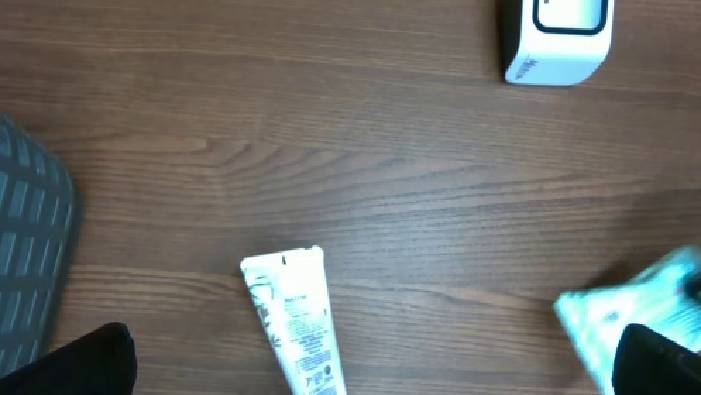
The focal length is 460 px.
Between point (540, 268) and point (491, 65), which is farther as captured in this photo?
point (491, 65)

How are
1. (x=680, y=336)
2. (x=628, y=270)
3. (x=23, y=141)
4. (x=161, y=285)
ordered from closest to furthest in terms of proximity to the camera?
(x=23, y=141) < (x=680, y=336) < (x=161, y=285) < (x=628, y=270)

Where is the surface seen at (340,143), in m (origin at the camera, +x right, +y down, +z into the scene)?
(-0.009, -0.053, 0.446)

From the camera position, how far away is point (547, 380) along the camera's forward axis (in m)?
0.412

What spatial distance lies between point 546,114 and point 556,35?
0.276ft

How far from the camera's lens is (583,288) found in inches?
16.97

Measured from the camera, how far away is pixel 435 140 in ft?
1.482

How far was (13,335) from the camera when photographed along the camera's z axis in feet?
1.022

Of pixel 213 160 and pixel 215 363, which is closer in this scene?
pixel 215 363

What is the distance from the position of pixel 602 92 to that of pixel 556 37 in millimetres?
107

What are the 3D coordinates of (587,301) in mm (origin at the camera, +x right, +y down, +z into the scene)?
(200, 87, 379)

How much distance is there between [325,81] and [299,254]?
176 mm

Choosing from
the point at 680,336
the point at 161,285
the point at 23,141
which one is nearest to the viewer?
the point at 23,141

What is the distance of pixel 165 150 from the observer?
434mm

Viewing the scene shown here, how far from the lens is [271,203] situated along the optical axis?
430mm

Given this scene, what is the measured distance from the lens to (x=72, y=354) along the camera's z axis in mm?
79

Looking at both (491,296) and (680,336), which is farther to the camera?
(491,296)

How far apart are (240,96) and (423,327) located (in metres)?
0.280

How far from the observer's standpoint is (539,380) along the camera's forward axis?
1.350 ft

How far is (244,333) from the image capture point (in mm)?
405

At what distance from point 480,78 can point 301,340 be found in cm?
31.2

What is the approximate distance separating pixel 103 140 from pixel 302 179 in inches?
7.42

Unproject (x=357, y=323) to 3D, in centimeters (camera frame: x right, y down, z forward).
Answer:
(0.7, 11.3, 41.2)
